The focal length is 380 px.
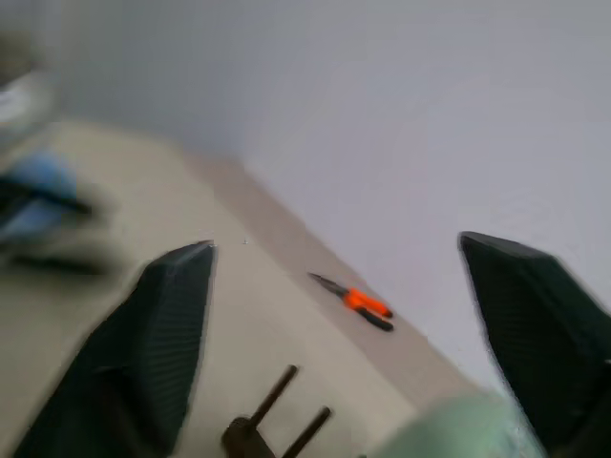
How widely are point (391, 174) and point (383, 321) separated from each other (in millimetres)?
254

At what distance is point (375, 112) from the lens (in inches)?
26.73

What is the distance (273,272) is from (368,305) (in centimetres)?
16.7

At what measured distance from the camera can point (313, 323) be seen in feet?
1.60

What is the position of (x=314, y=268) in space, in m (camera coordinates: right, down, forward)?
(0.024, 0.069, 0.644)

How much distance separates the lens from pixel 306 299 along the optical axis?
0.54m

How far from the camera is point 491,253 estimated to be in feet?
0.28

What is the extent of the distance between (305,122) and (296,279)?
1.152ft

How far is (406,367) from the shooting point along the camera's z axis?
20.03 inches

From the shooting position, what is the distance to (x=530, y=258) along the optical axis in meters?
0.07

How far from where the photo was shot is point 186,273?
0.08 metres

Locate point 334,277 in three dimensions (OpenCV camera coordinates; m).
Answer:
(0.059, 0.084, 0.652)

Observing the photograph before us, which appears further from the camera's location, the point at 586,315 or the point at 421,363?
the point at 421,363

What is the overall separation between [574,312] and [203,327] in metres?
0.08

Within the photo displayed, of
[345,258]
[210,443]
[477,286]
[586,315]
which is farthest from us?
[345,258]

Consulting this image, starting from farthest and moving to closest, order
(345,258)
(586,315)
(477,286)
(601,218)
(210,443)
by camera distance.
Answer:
(345,258)
(601,218)
(210,443)
(477,286)
(586,315)

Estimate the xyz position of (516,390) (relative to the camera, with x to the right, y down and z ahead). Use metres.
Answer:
(0.045, 0.034, 0.077)

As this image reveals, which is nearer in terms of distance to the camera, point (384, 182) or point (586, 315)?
point (586, 315)

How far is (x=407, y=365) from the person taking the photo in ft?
1.69

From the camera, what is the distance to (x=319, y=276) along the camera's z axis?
60.9cm

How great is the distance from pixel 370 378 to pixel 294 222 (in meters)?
0.40

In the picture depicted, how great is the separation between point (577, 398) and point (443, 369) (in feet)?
1.81

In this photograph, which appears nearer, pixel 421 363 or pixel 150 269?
pixel 150 269
